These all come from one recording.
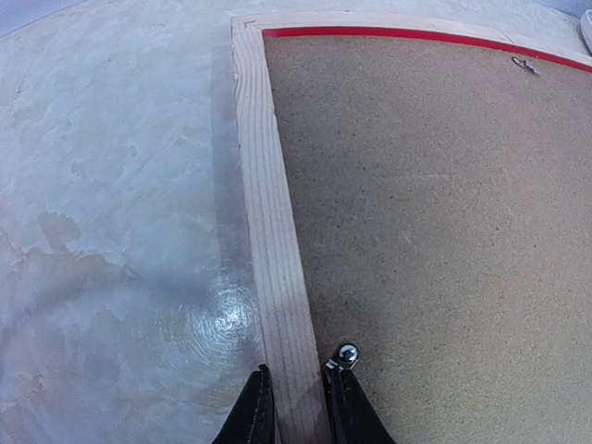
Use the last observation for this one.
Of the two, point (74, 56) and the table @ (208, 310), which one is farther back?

point (74, 56)

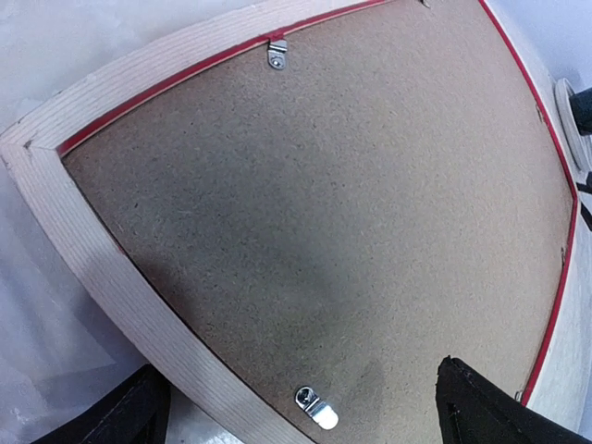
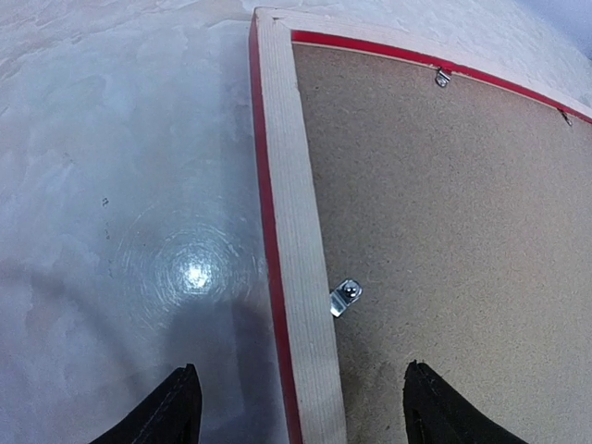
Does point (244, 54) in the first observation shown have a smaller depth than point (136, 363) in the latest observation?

No.

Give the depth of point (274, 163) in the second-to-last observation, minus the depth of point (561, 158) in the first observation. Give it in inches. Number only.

-0.9

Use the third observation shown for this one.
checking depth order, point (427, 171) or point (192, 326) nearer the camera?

point (192, 326)

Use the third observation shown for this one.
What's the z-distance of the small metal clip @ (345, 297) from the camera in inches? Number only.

4.6

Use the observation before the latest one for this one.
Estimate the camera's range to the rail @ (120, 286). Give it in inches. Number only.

3.2

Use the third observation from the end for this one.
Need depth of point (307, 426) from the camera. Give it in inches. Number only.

3.6

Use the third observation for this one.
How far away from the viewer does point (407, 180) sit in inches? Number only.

5.5

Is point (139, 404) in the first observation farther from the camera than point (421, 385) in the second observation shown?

No.

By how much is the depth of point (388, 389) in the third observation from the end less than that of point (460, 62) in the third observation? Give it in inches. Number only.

2.5

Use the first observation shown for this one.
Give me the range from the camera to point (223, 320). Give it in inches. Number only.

4.4

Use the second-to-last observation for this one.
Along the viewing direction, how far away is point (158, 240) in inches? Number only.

3.8

